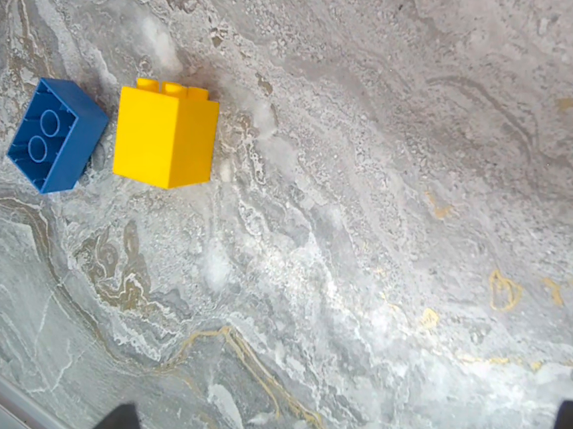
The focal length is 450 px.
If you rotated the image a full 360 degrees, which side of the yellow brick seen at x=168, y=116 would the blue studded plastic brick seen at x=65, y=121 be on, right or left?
left
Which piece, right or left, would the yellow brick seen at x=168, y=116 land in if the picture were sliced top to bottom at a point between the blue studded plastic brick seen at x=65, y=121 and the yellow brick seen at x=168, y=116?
right
